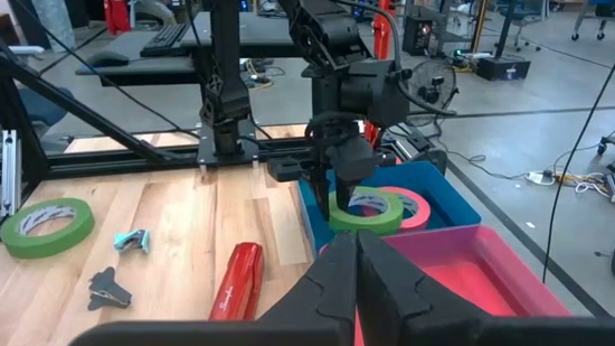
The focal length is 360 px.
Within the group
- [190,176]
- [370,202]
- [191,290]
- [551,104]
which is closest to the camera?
[191,290]

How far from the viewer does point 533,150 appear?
2.62m

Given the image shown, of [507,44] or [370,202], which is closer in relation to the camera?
[370,202]

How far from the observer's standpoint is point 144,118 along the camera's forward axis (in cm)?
289.2

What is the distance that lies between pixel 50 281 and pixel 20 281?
40mm

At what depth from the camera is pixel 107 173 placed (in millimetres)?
733

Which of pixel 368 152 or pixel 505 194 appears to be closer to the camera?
pixel 368 152

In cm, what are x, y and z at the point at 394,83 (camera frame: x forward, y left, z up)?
(41.3, -9.9, 10.2)

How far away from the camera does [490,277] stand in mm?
501

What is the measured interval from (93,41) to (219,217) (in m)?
5.30

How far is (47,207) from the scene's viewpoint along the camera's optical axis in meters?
0.61

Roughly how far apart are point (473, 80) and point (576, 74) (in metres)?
1.42

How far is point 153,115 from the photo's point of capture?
293.3cm

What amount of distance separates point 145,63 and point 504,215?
1.89m

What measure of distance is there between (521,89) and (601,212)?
86.65 inches

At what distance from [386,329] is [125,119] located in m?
3.19

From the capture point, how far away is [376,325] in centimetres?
7.9

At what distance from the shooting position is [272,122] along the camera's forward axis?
3017 mm

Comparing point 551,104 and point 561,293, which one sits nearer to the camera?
point 561,293

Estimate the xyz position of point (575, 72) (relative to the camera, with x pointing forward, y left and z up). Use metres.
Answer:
(4.354, -3.314, 1.246)

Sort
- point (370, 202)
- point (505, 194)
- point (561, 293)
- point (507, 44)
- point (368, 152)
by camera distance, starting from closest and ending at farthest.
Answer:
point (368, 152), point (370, 202), point (561, 293), point (505, 194), point (507, 44)

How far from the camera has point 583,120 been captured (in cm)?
310.8

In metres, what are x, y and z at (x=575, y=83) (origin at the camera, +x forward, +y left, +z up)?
(3.980, -3.031, 1.013)
